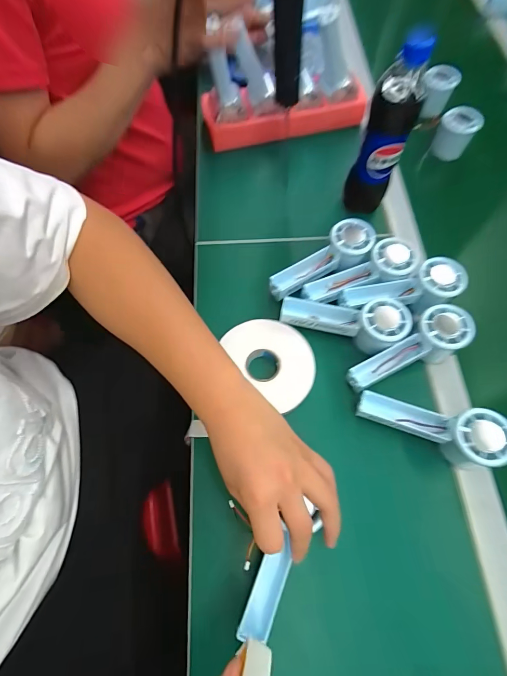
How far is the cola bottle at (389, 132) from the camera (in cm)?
46.8
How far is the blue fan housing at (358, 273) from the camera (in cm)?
46.7
